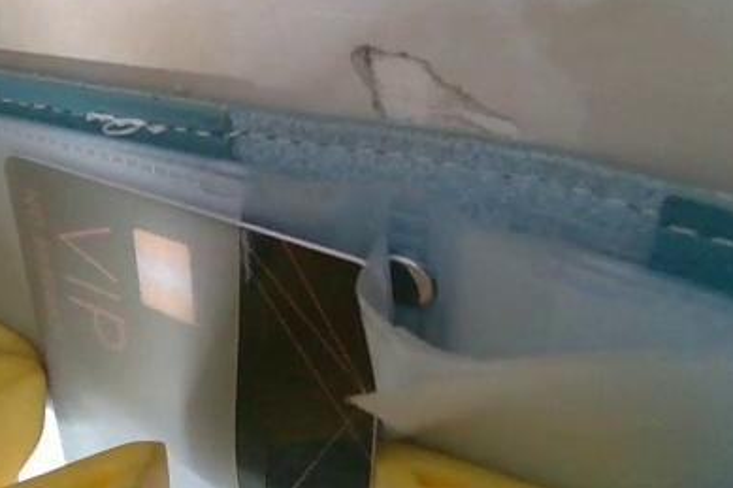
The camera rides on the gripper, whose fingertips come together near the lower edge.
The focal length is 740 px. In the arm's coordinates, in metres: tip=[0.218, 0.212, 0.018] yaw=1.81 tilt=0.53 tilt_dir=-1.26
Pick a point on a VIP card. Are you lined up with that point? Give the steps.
VIP card: at (127, 283)
Spot straight below the gripper: (265, 476)
Offset right in the picture ≈ -0.021 m
Offset up in the picture ≈ 0.022 m
Picture right, in the arm's axes = (cos(yaw), sin(yaw)) = (cos(1.81), sin(1.81)) = (-0.237, 0.972)
Picture up, in the arm's axes = (-sin(yaw), cos(yaw)) = (-0.972, -0.237)
Move = offset right · picture right + offset up · picture up = -0.021 · (-0.237, 0.972) + 0.022 · (-0.972, -0.237) = (-0.016, -0.026) m
Goal = tip + move = (0.218, 0.212) + (-0.016, -0.026) = (0.202, 0.186) m
Distance to move = √((-0.016)² + (-0.026)²) = 0.031 m
Lined up (within 0.02 m)? 0.031 ≥ 0.02, so no
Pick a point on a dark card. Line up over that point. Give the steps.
Dark card: at (308, 360)
Spot straight below the gripper: (265, 476)
Offset right in the picture ≈ 0.005 m
Offset up in the picture ≈ 0.020 m
Picture right, in the arm's axes = (cos(yaw), sin(yaw)) = (cos(1.81), sin(1.81)) = (-0.237, 0.972)
Picture up, in the arm's axes = (-sin(yaw), cos(yaw)) = (-0.972, -0.237)
Move = offset right · picture right + offset up · picture up = 0.005 · (-0.237, 0.972) + 0.020 · (-0.972, -0.237) = (-0.021, 0.000) m
Goal = tip + move = (0.218, 0.212) + (-0.021, 0.000) = (0.197, 0.212) m
Distance to move = √((-0.021)² + 0.000²) = 0.021 m
Lined up before the move (within 0.02 m)? 0.021 ≥ 0.02, so no
